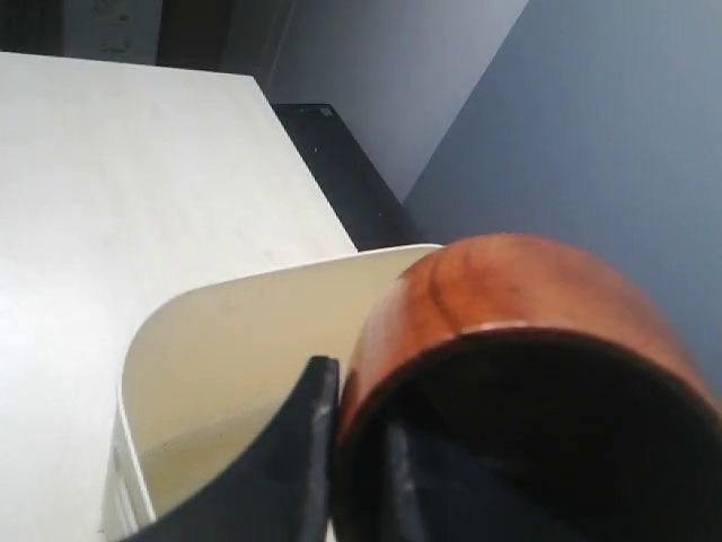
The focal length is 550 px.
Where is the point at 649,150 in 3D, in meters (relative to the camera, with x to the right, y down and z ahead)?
(0.328, -0.110, 0.634)

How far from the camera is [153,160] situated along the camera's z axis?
1.754 ft

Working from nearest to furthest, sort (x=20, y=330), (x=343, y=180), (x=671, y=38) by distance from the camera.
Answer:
(x=20, y=330) → (x=671, y=38) → (x=343, y=180)

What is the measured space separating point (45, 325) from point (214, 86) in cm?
38.5

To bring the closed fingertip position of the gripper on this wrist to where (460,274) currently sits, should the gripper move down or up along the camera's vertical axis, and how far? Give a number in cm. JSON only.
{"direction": "up", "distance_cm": 2.7}

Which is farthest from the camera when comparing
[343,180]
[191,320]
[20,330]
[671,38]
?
[343,180]

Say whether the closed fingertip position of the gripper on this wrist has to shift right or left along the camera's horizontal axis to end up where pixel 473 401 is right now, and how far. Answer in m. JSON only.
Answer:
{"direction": "right", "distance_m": 0.027}

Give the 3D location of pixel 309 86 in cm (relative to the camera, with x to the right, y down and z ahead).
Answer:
(-12.0, -38.9, 134.2)

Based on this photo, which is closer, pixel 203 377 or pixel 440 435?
pixel 440 435

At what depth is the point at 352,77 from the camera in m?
1.188

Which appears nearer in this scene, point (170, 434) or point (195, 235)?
point (170, 434)

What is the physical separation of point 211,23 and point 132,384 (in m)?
1.567

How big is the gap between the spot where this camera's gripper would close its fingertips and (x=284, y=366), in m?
0.270

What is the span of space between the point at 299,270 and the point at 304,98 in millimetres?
1129

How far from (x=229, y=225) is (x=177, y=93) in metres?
0.208

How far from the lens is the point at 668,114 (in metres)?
0.613

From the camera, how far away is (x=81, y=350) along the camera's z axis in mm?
373

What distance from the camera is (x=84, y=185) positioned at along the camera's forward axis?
477mm

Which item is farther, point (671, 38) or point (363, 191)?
point (363, 191)

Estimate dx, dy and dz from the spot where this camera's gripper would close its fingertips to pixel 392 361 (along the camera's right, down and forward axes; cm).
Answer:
(0.6, -1.4, -3.4)

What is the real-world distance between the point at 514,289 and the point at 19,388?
1.144 feet

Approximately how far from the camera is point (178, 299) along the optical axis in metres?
0.266

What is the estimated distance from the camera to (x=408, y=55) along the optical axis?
1.029m

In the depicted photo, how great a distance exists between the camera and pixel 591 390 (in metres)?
0.121

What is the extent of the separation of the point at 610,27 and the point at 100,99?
576 mm

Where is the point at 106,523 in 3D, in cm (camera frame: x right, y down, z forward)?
(-13.1, 14.3, 29.2)

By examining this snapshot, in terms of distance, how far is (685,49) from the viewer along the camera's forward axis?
59.3 centimetres
